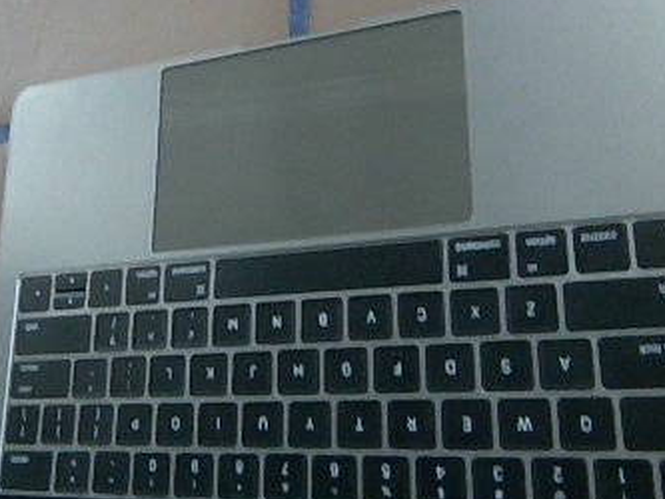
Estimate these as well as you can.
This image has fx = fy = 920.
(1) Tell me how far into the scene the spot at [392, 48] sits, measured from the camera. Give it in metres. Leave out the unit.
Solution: 0.364
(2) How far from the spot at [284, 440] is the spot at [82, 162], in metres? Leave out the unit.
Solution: 0.160
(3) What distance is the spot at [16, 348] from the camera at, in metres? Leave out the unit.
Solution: 0.400
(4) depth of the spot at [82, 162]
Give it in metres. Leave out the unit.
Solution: 0.411
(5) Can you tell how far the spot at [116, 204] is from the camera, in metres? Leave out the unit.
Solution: 0.398
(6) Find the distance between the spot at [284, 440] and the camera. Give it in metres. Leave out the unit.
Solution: 0.344
